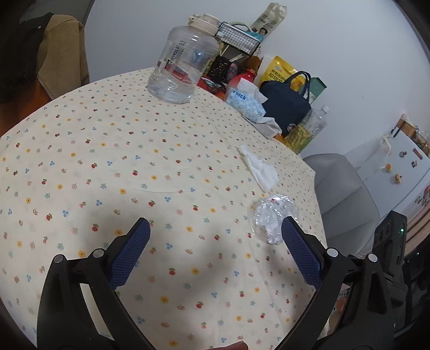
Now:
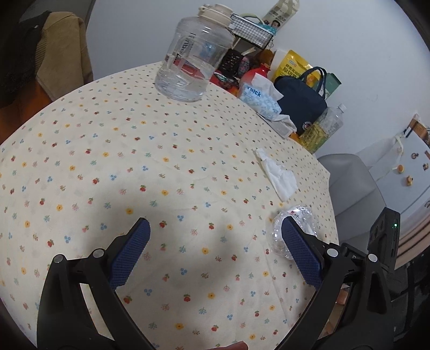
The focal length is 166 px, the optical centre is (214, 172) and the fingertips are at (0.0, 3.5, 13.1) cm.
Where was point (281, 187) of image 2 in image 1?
[262, 179]
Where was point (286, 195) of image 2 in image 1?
[267, 186]
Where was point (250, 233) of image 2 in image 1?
[231, 217]
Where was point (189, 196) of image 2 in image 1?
[175, 181]
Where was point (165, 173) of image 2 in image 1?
[155, 162]
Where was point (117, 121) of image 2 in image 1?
[113, 118]
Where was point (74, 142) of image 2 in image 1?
[74, 133]
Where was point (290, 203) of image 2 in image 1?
[272, 194]
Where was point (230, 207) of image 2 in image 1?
[213, 193]
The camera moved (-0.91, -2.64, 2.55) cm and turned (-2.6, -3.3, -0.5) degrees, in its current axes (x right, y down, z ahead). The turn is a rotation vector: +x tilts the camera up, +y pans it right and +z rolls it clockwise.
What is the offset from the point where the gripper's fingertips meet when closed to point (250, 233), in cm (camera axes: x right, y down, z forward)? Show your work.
Match in image 1: (231, 217)
Lens distortion: too large to triangulate
Depth ≈ 20.4 cm
Right of the camera ≈ 4.6 cm
Down from the camera ≈ 8.0 cm
Offset = (right, down, depth) - fingertips = (4.6, 8.0, 20.4) - (0.0, 3.5, 13.1) = (4.6, 4.5, 7.3) cm
Between the fingers? no
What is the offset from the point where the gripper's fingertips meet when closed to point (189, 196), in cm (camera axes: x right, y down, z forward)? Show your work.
Match in image 1: (175, 181)
Lens distortion: small
Corrected for the turn = (175, 181) rotated by (2.6, 3.3, 0.5) degrees = (185, 173)
Shift in y = 173 - 196 = -23 px
Pixels from centre = 173 - 172 = 1 px
Depth = (focal length · move down - pixels from centre · move ahead) / shift = (166 · (-2.64) - 1 · 2.55) / (-23) = (-438.24 - 2.55) / (-23) = -440.79 / (-23) = 19.2 cm
Right of the camera ≈ -3.0 cm
Down from the camera ≈ 2.9 cm
Offset = (right, down, depth) - fingertips = (-3.0, 2.9, 19.2) - (0.0, 3.5, 13.1) = (-3.0, -0.6, 6.1) cm
Between the fingers? no
